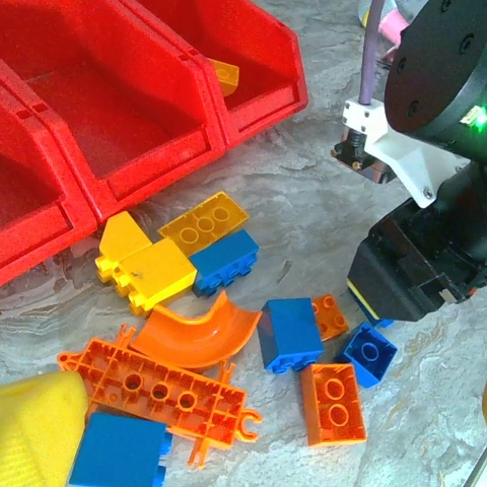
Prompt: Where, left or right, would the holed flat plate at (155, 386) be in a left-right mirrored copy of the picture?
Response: Right

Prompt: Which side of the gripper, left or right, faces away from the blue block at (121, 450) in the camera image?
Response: Right

